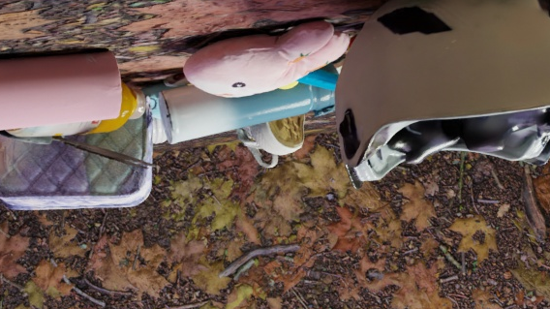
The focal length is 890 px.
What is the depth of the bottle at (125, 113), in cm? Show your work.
Opposite edges: (16, 137), (138, 90)
True span across the line of sight ≈ 14.1 cm
Apparent span = √((138 − 16)² + (137 − 90)²) = 131 px
Depth = focal length × true span ÷ apparent span = 890 × 14.1 ÷ 131 = 95.8 cm
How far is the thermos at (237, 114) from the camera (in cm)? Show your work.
Opposite edges: (158, 115), (334, 93)
True span across the line of sight ≈ 21.1 cm
Apparent span = √((334 − 158)² + (115 − 93)²) = 177 px
Depth = focal length × true span ÷ apparent span = 890 × 21.1 ÷ 177 = 106.1 cm
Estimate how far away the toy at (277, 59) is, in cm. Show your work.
Opposite edges: (184, 77), (350, 43)
True span across the line of sight ≈ 16.5 cm
Apparent span = √((350 − 184)² + (77 − 43)²) = 169 px
Depth = focal length × true span ÷ apparent span = 890 × 16.5 ÷ 169 = 86.9 cm
